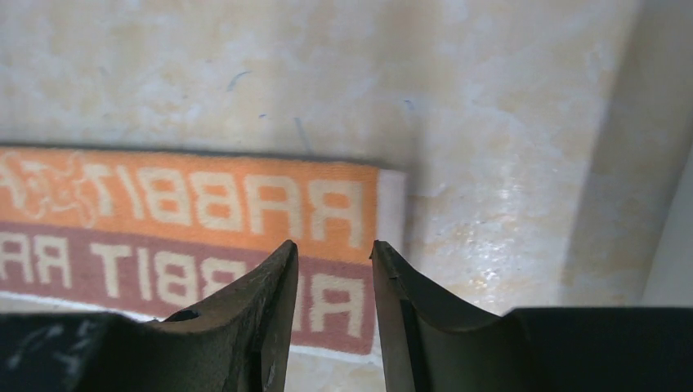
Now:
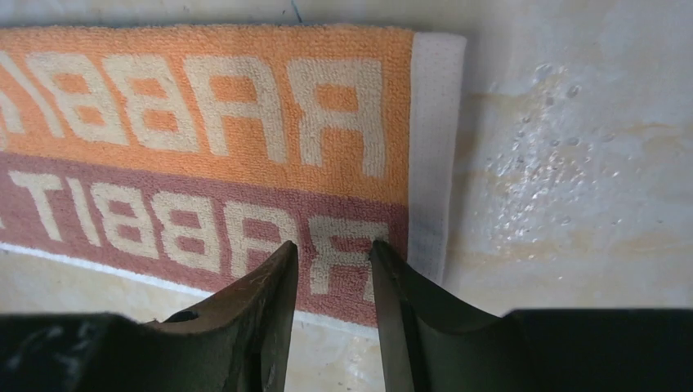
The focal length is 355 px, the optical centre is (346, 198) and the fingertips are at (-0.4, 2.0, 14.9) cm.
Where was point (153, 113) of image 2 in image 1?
[214, 205]
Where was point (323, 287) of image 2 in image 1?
[319, 326]
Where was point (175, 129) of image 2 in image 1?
[228, 216]
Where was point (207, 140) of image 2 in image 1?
[250, 223]
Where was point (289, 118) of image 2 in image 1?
[306, 212]
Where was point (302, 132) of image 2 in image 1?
[313, 220]
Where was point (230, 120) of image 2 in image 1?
[267, 212]
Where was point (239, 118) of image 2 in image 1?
[273, 211]
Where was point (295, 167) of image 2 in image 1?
[306, 241]
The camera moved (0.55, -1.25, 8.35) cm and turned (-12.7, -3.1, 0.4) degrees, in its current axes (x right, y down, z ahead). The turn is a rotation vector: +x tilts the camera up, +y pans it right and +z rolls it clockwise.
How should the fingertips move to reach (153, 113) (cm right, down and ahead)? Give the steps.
Match in image 1: (214, 205)
Lens distortion: small
Corrected for the turn = (214, 205) rotated by (12.7, 3.1, -0.4) degrees = (233, 127)
Parallax in x = 233 − 153 = 80 px
Pixels from centre = 233 − 346 = -113 px
Depth = (focal length × move right − pixels from centre × move ahead) / parallax = (355 × 0.55 − (-113) × 8.35) / 80 = (195.25 − (-943.55)) / 80 = 1138.8 / 80 = 14.2 cm
Right of the camera = (x − centre x) × depth / focal length = (153 − 346) × 14.2 / 355 = -7.7 cm
Down from the camera = (y − centre y) × depth / focal length = (113 − 198) × 14.2 / 355 = -3.4 cm
Offset = (right, down, depth) − fingertips = (-7.7, -3.4, 14.2) − (-0.4, 2.0, 14.9) = (-7.3, -5.4, -0.7) cm
Would the fingertips close on that exact spot? no
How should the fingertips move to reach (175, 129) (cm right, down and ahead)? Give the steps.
Match in image 1: (228, 216)
Lens distortion: small
Corrected for the turn = (228, 216) rotated by (12.7, 3.1, -0.4) degrees = (247, 138)
Parallax in x = 247 − 175 = 72 px
Pixels from centre = 247 − 346 = -99 px
Depth = (focal length × move right − pixels from centre × move ahead) / parallax = (355 × 0.55 − (-99) × 8.35) / 72 = (195.25 − (-826.65)) / 72 = 1021.9 / 72 = 14.2 cm
Right of the camera = (x − centre x) × depth / focal length = (175 − 346) × 14.2 / 355 = -6.8 cm
Down from the camera = (y − centre y) × depth / focal length = (129 − 198) × 14.2 / 355 = -2.8 cm
Offset = (right, down, depth) − fingertips = (-6.8, -2.8, 14.2) − (-0.4, 2.0, 14.9) = (-6.4, -4.8, -0.7) cm
Would the fingertips close on that exact spot? no
